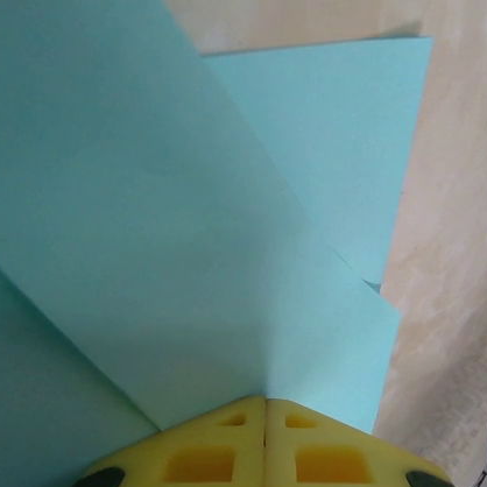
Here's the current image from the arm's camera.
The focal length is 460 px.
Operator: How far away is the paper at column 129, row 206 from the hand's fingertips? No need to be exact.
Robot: About 6 cm.
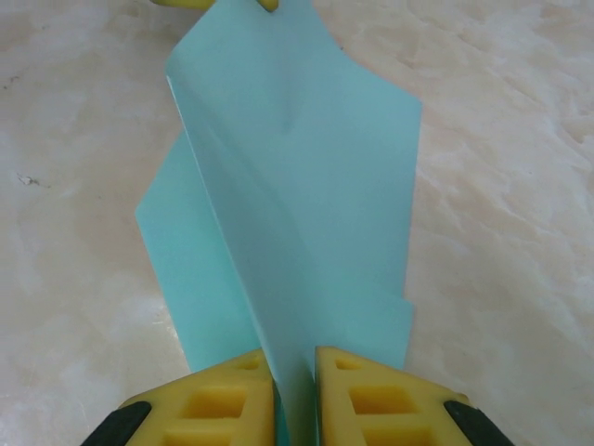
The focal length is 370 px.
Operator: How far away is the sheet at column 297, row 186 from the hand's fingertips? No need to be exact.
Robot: About 7 cm.
